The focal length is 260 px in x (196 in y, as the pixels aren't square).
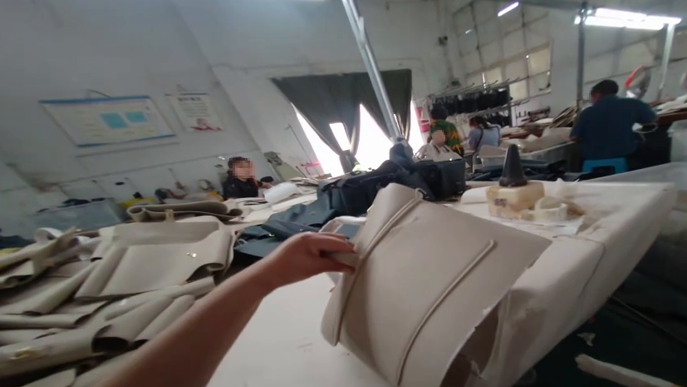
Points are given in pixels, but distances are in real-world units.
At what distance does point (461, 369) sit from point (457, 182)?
978 millimetres

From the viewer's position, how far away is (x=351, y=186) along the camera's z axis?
3.569ft

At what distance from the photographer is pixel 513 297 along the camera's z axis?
339 mm

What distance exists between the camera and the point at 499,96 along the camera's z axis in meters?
8.040

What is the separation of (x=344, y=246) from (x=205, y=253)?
73.7 cm

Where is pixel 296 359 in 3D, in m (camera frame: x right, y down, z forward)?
(-0.069, 0.314, 0.353)

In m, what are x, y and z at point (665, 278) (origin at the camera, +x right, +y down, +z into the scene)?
(1.034, 0.353, 0.612)

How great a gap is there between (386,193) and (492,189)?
1.573ft

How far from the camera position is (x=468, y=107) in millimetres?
7026

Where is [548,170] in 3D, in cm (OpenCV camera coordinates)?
(100.4, -16.1, 117.3)

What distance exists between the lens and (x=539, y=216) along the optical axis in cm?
57.2

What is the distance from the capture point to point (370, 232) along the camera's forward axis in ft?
1.078

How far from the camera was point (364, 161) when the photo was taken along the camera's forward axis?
7.792m

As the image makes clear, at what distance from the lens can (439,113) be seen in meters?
3.166

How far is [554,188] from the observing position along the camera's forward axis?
70.5 centimetres
